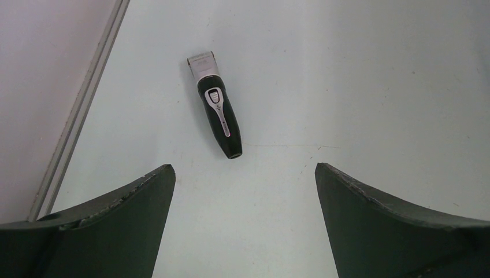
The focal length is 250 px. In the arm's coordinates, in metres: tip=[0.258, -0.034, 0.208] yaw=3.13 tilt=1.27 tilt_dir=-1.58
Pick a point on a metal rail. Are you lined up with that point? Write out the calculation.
Metal rail: at (81, 110)
Where the gripper would land if lowered straight down: (250, 211)
Offset right in the image: about -0.291 m
Offset up in the image: about 0.173 m
Image right, in the arm's axes = (cos(yaw), sin(yaw)) = (cos(3.13), sin(3.13)) = (-1.000, 0.012)
Image up, in the arm's axes = (-sin(yaw), cos(yaw)) = (-0.012, -1.000)
Move = offset right * image right + offset up * image up = -0.291 * (-1.000, 0.012) + 0.173 * (-0.012, -1.000) = (0.289, -0.176) m
Goal = tip + move = (0.258, -0.034) + (0.289, -0.176) = (0.547, -0.210) m
Distance to move = sqrt(0.289^2 + (-0.176)^2) = 0.338 m
Lined up (within 0.02 m)? 0.338 >= 0.02, so no
